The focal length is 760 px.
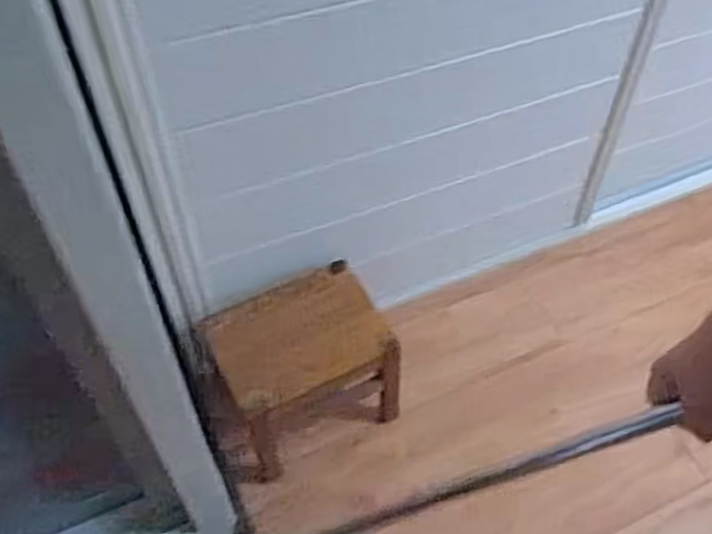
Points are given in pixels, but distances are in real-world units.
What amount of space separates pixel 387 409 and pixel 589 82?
0.65 meters

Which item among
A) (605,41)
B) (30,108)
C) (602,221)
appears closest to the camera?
(30,108)

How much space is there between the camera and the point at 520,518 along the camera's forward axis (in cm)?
122.0

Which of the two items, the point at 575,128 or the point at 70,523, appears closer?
the point at 70,523

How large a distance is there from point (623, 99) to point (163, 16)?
32.33 inches

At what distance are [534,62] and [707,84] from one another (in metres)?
0.55

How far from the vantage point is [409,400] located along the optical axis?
134.7cm

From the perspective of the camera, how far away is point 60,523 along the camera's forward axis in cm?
106.8

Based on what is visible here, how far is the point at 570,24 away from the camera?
109.5 centimetres

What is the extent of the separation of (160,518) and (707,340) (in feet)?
2.85

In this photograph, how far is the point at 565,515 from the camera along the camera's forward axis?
1.21 meters

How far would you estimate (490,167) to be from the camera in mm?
1289

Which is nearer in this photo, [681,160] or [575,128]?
[575,128]

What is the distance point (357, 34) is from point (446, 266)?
0.60 meters

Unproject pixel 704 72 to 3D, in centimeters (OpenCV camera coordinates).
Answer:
(67.4, -37.6, 142.4)

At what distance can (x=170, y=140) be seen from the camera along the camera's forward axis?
1.00 meters

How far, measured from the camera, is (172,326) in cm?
117.4

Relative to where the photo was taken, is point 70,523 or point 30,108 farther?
point 70,523

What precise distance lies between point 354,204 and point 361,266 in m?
0.16

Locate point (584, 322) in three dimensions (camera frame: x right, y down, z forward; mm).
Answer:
(440, 107, 1435)

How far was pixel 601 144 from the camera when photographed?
1.36 metres

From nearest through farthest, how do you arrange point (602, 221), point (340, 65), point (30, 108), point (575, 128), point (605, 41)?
1. point (30, 108)
2. point (340, 65)
3. point (605, 41)
4. point (575, 128)
5. point (602, 221)

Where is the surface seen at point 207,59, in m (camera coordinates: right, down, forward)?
(-0.175, -0.246, 0.927)
